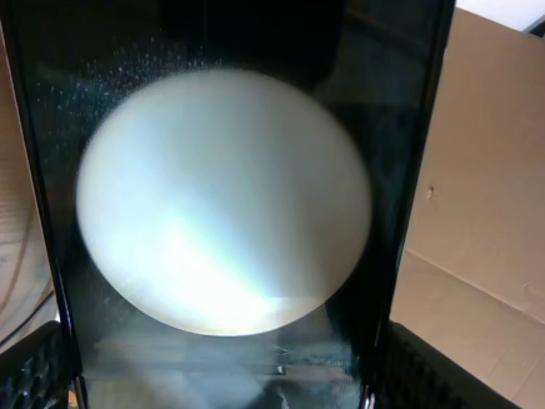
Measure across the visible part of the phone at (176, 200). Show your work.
Physical span ≈ 7.2 cm
Edge pixels: (36, 200), (411, 200)
Span in the image = 411 - 36 = 375 px
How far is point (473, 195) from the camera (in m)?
0.685
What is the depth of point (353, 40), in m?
0.066
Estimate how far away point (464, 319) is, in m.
0.699
